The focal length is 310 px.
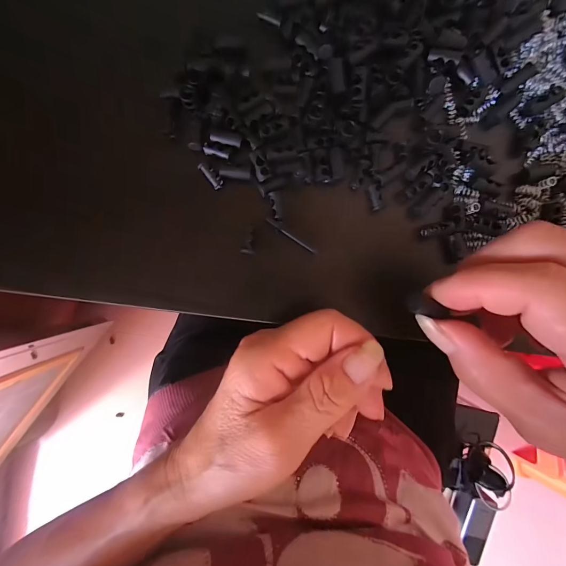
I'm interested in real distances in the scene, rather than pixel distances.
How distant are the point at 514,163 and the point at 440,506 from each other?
11.58 inches

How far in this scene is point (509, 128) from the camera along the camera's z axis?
0.664 feet

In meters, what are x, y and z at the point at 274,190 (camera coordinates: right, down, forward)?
(-0.005, -0.054, 0.183)

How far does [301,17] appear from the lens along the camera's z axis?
0.589 feet

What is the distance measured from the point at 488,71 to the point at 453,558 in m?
0.37

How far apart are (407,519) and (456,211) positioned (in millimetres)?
242

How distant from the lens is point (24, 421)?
73.9cm

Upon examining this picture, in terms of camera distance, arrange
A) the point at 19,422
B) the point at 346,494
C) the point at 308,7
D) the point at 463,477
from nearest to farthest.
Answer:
the point at 308,7, the point at 346,494, the point at 463,477, the point at 19,422

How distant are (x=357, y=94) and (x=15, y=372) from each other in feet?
2.22

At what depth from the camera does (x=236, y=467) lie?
0.446 ft

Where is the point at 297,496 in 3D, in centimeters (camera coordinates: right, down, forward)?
(1.2, 16.8, 24.5)

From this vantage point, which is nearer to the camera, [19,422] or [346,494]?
[346,494]

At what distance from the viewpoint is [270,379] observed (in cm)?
14.2

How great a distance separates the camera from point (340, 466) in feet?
0.87

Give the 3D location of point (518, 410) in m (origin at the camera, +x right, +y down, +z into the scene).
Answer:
(0.093, 0.050, 0.122)

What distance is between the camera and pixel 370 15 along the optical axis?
0.574 feet

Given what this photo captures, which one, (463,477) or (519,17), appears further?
(463,477)

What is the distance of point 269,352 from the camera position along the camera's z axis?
0.14 m

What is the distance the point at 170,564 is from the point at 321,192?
24.5 cm

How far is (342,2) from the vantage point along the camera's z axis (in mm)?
176

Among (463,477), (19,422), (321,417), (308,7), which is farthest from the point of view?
(19,422)

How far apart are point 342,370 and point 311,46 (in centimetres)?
18.5

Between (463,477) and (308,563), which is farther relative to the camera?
(463,477)
